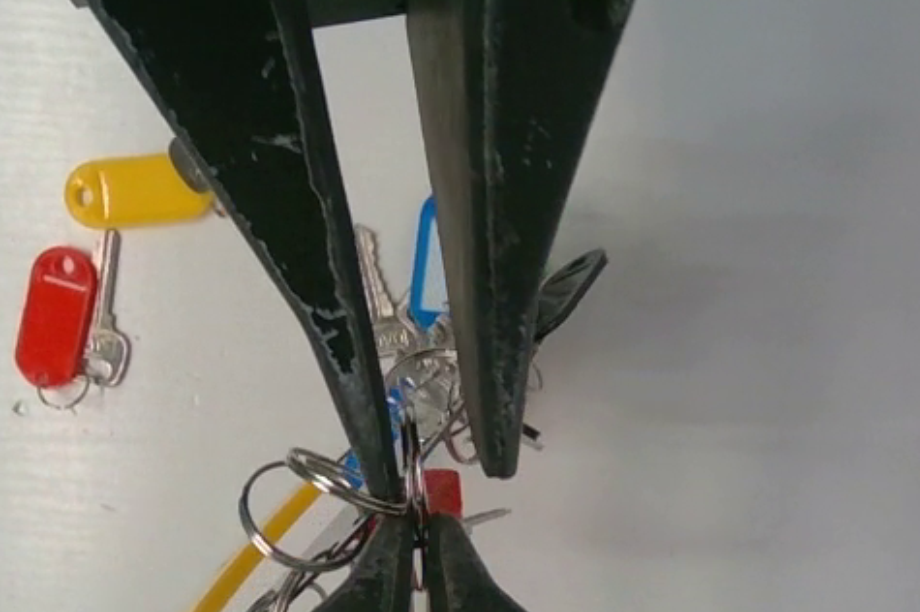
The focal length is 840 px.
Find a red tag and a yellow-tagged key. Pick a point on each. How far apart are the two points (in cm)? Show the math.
Red tag: pixel (61, 301), depth ≈ 27.9 cm
Yellow-tagged key: pixel (128, 190), depth ≈ 27.2 cm
Offset in the image plane ≈ 4.3 cm
Depth offset = 27.9 - 27.2 = 0.7 cm
Total distance = sqrt(offset in the image plane^2 + depth offset^2) = sqrt(4.3^2 + 0.7^2) = 4.4 cm
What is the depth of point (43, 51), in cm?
26.7
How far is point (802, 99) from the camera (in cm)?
27.1
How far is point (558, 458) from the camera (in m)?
0.295
